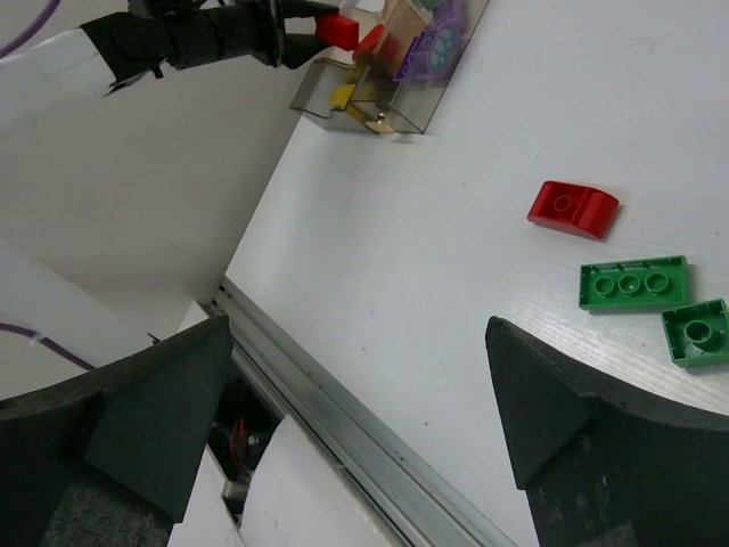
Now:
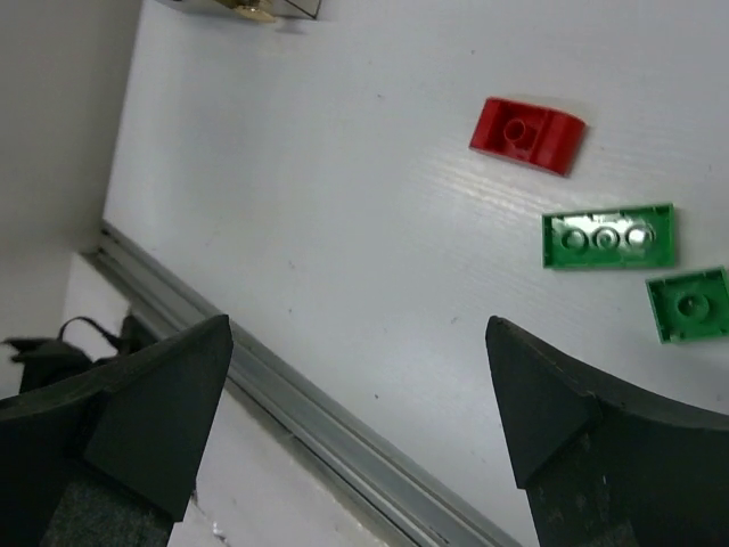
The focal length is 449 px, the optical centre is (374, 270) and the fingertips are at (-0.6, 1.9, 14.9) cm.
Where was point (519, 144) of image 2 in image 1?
[565, 213]
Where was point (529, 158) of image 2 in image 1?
[572, 222]
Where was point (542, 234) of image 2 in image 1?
[580, 280]
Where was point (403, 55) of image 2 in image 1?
[485, 157]
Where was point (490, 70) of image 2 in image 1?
[550, 166]
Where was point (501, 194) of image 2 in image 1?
[550, 252]
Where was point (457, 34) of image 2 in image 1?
[527, 143]
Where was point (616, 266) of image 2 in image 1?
[639, 305]
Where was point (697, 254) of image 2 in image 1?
[705, 297]
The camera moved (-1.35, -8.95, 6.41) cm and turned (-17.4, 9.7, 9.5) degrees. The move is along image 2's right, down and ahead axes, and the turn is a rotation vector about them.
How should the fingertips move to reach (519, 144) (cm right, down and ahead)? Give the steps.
Same point in image 1: (565, 213)
Lens distortion: small
Corrected for the turn = (565, 213) rotated by (17.4, -9.7, -9.5) degrees = (470, 45)
Disparity in y = 45 - 144 = -99 px
Pixels from centre = 45 - 270 = -225 px
Depth = (focal length · move down - pixels from centre · move ahead) / disparity = (449 · (-8.95) - (-225) · 6.41) / (-99) = (-4018.55 - (-1442.25)) / (-99) = -2576.3 / (-99) = 26.0 cm
Right of the camera = (x - centre x) · depth / focal length = (519 - 374) · 26.0 / 449 = 8.4 cm
Down from the camera = (y - centre y) · depth / focal length = (144 - 270) · 26.0 / 449 = -7.3 cm
From the fingertips = (right, down, depth) - fingertips = (8.4, -7.3, 26.0) - (-0.6, 1.9, 14.9) = (9.0, -9.2, 11.1) cm
Would the fingertips close on that exact spot? no
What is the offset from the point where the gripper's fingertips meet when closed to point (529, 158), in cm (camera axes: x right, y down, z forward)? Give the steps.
Same point in image 1: (572, 222)
Lens distortion: small
Corrected for the turn = (572, 222) rotated by (17.4, -9.7, -9.5) degrees = (478, 54)
Disparity in y = 54 - 158 = -104 px
Pixels from centre = 54 - 270 = -216 px
Depth = (focal length · move down - pixels from centre · move ahead) / disparity = (449 · (-8.95) - (-216) · 6.41) / (-104) = (-4018.55 - (-1384.56)) / (-104) = -2633.99 / (-104) = 25.3 cm
Right of the camera = (x - centre x) · depth / focal length = (529 - 374) · 25.3 / 449 = 8.7 cm
Down from the camera = (y - centre y) · depth / focal length = (158 - 270) · 25.3 / 449 = -6.3 cm
From the fingertips = (right, down, depth) - fingertips = (8.7, -6.3, 25.3) - (-0.6, 1.9, 14.9) = (9.3, -8.2, 10.4) cm
Would the fingertips close on that exact spot? no
